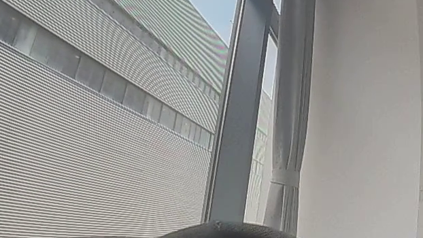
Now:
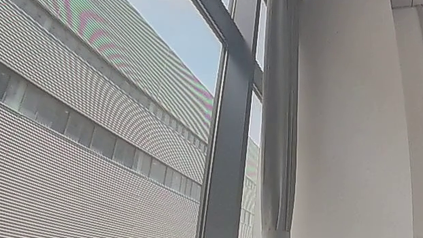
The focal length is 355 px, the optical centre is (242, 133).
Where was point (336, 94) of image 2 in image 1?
[352, 40]
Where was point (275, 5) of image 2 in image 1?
out of view
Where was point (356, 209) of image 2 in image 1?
[366, 154]
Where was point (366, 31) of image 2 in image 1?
out of view
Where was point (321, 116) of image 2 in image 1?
[336, 61]
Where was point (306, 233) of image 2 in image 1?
[315, 175]
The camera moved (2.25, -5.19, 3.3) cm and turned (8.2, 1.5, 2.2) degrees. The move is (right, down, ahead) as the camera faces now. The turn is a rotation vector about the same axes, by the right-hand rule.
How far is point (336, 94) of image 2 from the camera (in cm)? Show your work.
In image 1: (352, 40)
Lens distortion: too large to triangulate
Depth by eye ≈ 221.1 cm
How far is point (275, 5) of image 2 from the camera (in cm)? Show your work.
In image 1: out of view, so can't triangulate
Depth by eye ≈ 214.8 cm
